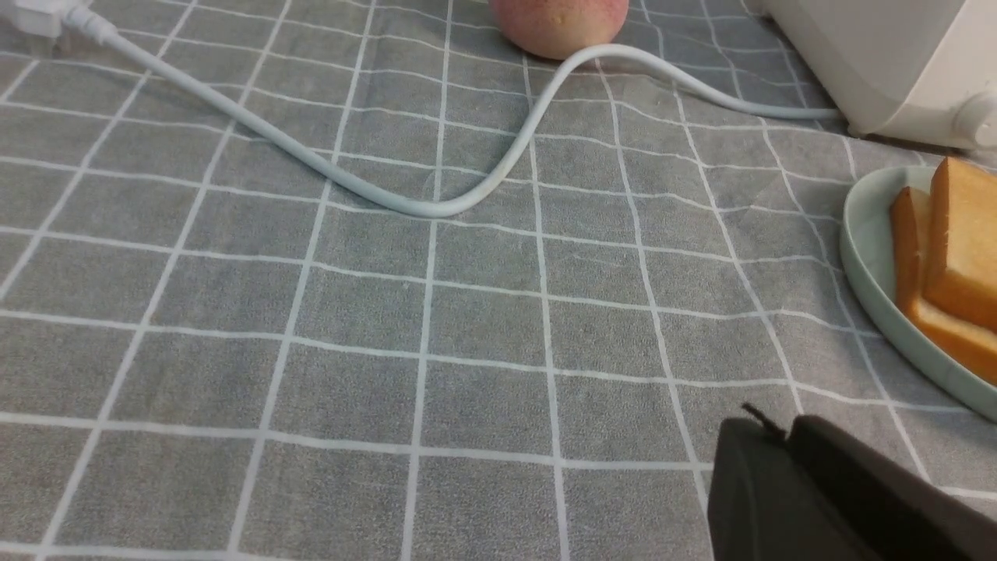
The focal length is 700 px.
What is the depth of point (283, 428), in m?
0.20
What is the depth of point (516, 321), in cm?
25.9
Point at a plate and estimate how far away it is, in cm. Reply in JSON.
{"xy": [867, 232], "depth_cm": 34.6}
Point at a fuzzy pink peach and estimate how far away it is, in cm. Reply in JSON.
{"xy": [551, 28], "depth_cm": 39.2}
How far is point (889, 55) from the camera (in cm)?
40.6
